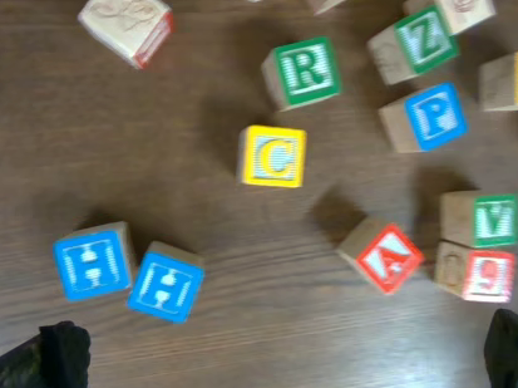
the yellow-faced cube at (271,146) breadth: 3 centimeters
